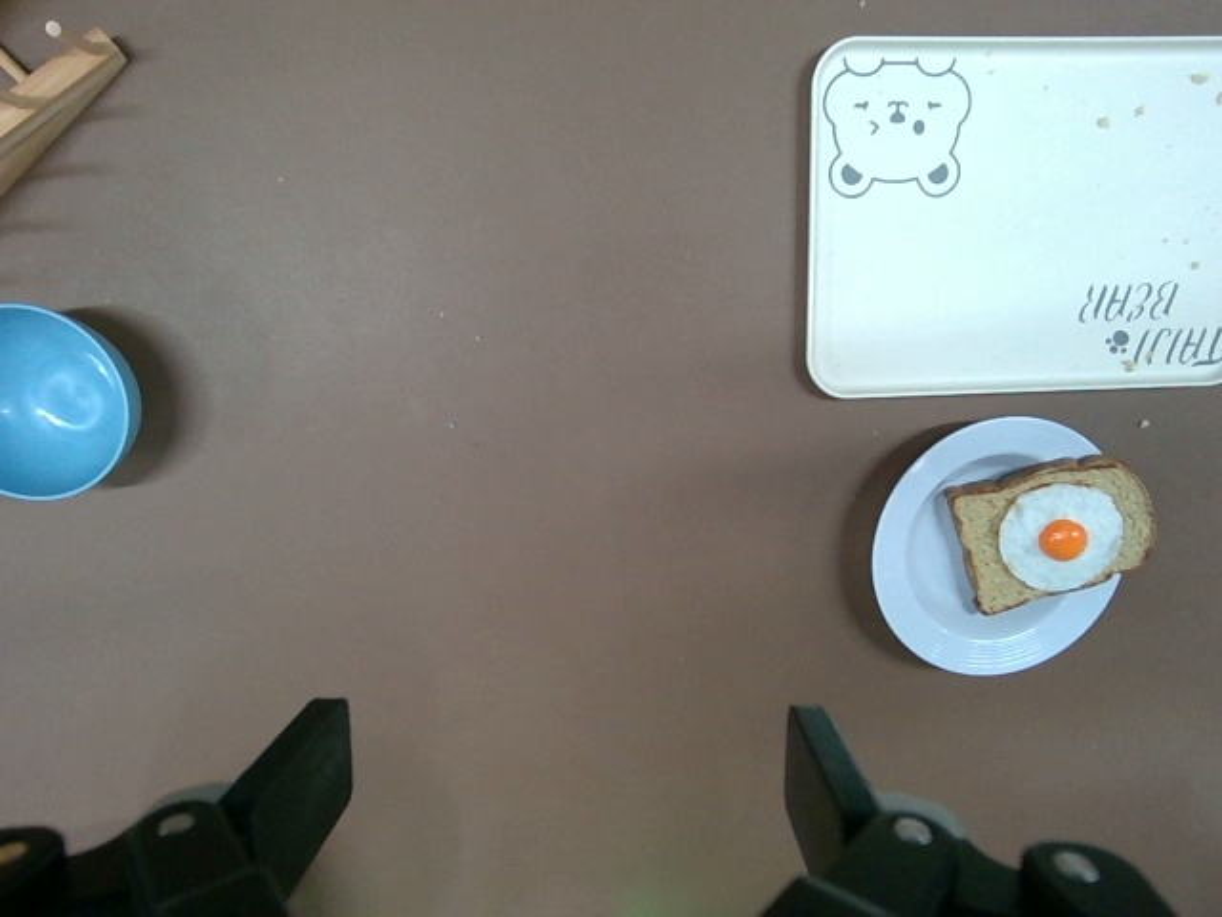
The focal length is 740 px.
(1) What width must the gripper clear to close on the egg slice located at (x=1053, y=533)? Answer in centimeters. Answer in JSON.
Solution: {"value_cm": 10.0}
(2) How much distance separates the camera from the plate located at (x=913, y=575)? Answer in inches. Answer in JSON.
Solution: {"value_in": 24.2}
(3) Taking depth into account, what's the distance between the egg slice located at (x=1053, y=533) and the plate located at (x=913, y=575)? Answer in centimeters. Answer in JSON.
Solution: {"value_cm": 10.9}
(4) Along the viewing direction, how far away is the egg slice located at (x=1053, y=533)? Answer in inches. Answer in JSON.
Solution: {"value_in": 22.7}
